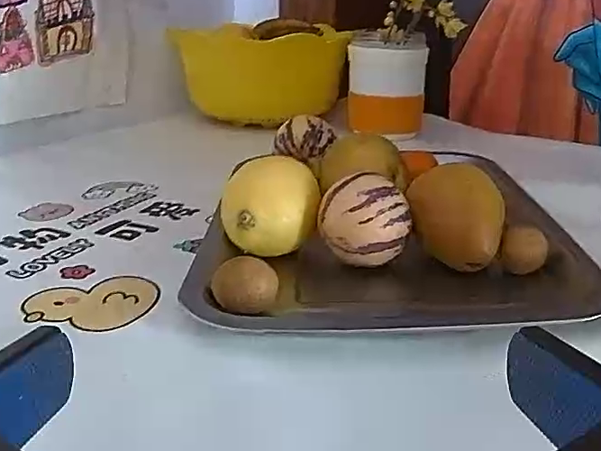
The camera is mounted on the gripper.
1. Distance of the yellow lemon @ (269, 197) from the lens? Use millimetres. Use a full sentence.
The z-distance from the camera to the yellow lemon @ (269, 197) is 355 millimetres.
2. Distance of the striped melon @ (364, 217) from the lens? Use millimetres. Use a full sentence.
The z-distance from the camera to the striped melon @ (364, 217) is 342 millimetres.
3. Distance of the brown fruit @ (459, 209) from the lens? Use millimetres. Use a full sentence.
The z-distance from the camera to the brown fruit @ (459, 209) is 344 millimetres.
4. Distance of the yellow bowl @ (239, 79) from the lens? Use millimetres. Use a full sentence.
The z-distance from the camera to the yellow bowl @ (239, 79) is 683 millimetres.
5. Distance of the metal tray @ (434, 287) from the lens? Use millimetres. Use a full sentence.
The z-distance from the camera to the metal tray @ (434, 287) is 334 millimetres.
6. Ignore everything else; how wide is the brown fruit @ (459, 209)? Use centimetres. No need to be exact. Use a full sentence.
A grasp on the brown fruit @ (459, 209) requires a jaw opening of about 5 centimetres.
